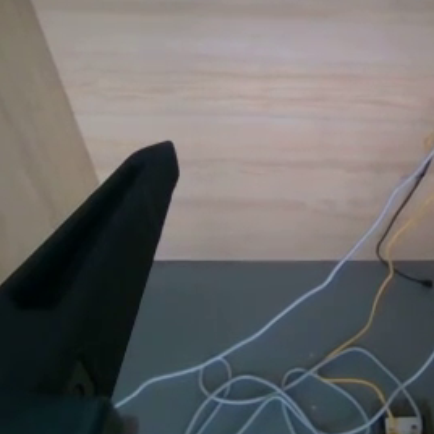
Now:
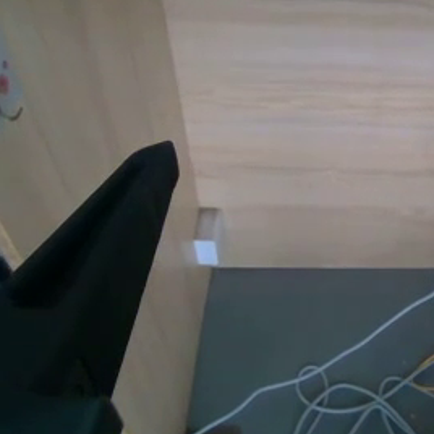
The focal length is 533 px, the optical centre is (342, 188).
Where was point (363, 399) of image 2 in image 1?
[264, 390]
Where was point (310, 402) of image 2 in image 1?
[209, 393]
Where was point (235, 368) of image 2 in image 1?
[141, 355]
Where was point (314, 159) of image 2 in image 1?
[211, 149]
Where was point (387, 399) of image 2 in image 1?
[288, 390]
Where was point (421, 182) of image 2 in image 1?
[322, 172]
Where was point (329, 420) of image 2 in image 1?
[227, 411]
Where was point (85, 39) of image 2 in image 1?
out of view
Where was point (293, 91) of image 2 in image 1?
[175, 81]
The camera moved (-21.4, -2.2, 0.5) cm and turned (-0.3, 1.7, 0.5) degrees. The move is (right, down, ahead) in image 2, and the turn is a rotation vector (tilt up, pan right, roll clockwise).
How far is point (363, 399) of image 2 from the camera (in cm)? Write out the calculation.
Match in image 1: (264, 390)
Lens distortion: small
Without the rotation = (264, 390) rotated by (0.3, -1.7, -0.5) degrees = (250, 389)
Parallax in x = 250 − 363 = -113 px
Pixels from centre = 250 − 342 = -92 px
Depth = (focal length × move right − pixels from centre × move ahead) ÷ parallax = (533 × (-21.4) − (-92) × 0.5) ÷ (-113) = (-11406.2 − (-46)) ÷ (-113) = -11360.2 ÷ (-113) = 100.5 cm
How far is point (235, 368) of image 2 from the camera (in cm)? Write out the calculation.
Match in image 1: (141, 355)
Lens distortion: small
Without the rotation = (141, 355) rotated by (0.3, -1.7, -0.5) degrees = (125, 356)
Parallax in x = 125 − 235 = -110 px
Pixels from centre = 125 − 342 = -217 px
Depth = (focal length × move right − pixels from centre × move ahead) ÷ parallax = (533 × (-21.4) − (-217) × 0.5) ÷ (-110) = (-11406.2 − (-108.5)) ÷ (-110) = -11297.7 ÷ (-110) = 102.7 cm
